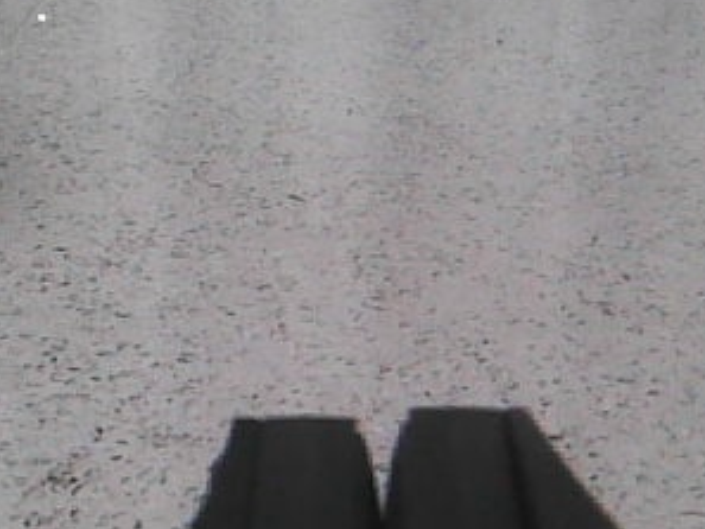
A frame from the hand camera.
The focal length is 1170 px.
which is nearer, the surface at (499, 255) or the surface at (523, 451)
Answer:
The surface at (523, 451)
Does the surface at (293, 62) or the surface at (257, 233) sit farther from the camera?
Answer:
The surface at (293, 62)
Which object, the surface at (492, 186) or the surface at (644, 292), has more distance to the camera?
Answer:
The surface at (492, 186)
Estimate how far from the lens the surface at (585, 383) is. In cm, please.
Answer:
27.8 cm
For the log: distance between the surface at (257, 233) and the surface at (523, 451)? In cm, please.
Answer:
23.9 cm
